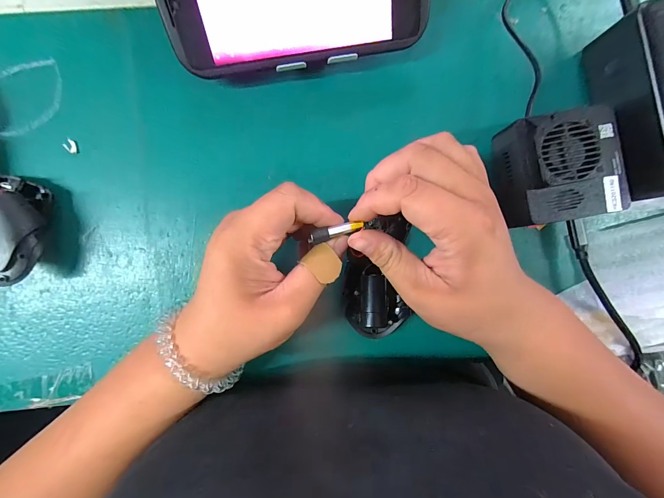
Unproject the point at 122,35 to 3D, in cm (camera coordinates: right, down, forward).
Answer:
(-16.0, -16.2, 23.6)

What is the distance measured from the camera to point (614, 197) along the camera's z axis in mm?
218

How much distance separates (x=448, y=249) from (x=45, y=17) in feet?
1.111

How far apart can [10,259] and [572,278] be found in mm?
414

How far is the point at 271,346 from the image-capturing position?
0.564 feet

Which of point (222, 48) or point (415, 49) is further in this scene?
point (415, 49)

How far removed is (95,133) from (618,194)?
0.386 m

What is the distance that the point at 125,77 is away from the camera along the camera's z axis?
0.236 metres

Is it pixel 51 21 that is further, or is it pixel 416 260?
pixel 51 21

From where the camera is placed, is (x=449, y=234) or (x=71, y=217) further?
(x=71, y=217)

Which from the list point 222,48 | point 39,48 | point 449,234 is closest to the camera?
point 449,234

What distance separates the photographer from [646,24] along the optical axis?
0.208 m

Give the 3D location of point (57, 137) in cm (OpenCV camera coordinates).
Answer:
(-20.9, -8.5, 23.5)

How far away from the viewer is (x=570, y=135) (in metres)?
0.208

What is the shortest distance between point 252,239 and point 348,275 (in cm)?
10.0

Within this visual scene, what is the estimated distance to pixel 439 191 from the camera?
0.148m

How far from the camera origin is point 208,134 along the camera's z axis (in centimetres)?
24.3

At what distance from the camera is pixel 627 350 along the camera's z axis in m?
0.251

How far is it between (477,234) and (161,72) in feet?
0.837

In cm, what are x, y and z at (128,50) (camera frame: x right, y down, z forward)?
(-15.5, -15.1, 23.6)

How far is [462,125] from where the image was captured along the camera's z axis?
247mm

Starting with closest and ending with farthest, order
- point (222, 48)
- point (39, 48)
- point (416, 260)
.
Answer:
1. point (416, 260)
2. point (222, 48)
3. point (39, 48)

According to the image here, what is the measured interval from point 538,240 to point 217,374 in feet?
0.851
